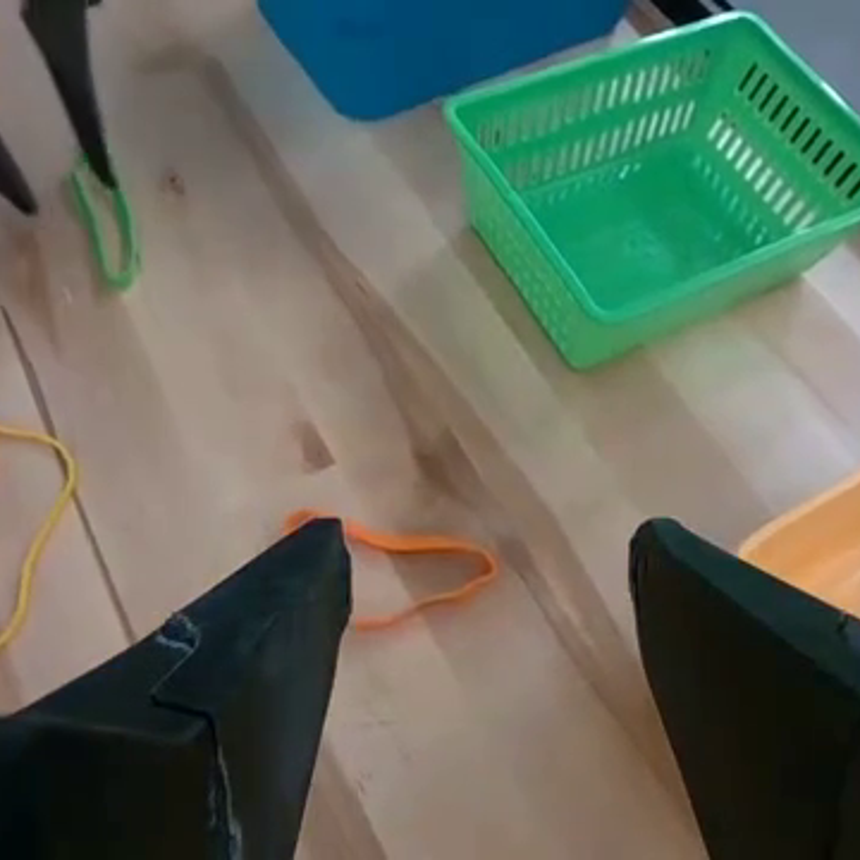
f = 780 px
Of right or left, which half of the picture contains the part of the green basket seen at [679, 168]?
right
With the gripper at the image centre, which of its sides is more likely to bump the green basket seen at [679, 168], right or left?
right
